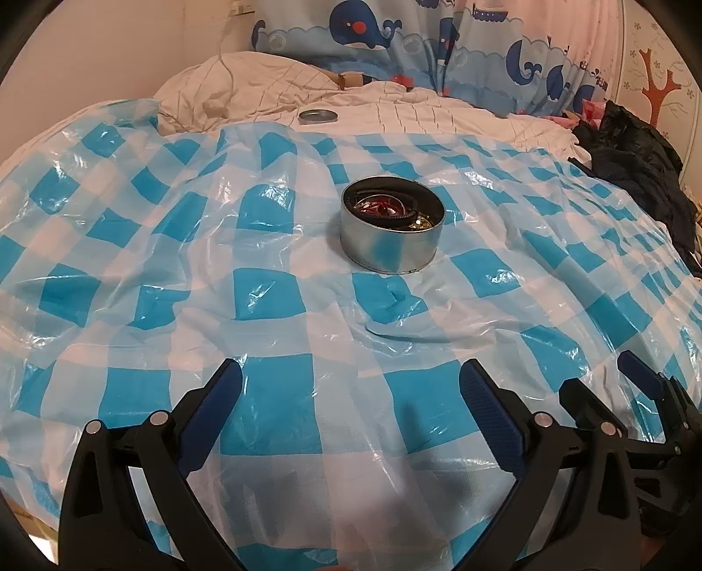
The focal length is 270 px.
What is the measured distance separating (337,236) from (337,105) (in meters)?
0.638

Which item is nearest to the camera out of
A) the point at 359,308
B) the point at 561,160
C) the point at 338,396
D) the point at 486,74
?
the point at 338,396

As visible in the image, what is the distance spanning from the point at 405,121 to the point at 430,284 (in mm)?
593

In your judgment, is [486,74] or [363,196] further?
[486,74]

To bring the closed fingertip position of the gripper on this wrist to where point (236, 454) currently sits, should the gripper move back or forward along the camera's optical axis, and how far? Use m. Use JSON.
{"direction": "back", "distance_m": 0.020}

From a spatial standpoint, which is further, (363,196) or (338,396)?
(363,196)

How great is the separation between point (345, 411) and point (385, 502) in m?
0.053

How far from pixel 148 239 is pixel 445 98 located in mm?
1058

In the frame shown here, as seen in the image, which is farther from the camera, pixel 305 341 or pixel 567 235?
pixel 567 235

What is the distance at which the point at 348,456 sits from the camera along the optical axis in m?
0.108

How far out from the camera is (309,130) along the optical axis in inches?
20.53

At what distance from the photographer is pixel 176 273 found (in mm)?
221

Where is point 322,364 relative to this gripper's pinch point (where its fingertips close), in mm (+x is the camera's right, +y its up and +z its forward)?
(-14, -7, 8)

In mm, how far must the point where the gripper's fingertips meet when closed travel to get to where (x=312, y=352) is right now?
23

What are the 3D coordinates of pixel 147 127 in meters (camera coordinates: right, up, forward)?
(-0.358, 0.282, 0.318)

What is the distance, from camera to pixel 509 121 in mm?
665

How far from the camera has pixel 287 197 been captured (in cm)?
26.1

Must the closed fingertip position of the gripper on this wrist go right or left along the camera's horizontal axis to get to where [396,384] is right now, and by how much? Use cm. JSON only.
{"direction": "right", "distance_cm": 2.9}

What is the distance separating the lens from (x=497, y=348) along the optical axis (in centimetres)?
16.7

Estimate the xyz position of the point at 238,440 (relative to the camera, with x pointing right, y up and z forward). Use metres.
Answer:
(-0.057, -0.080, 0.115)

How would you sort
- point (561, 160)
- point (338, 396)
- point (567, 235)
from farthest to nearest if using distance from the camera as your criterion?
point (561, 160) > point (567, 235) > point (338, 396)

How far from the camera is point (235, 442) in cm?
11.4

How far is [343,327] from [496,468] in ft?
0.439

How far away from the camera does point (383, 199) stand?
0.845 feet

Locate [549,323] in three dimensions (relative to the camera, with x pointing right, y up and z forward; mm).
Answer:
(172, -32, 183)

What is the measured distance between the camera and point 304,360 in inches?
5.42

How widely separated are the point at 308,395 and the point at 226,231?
0.178 m
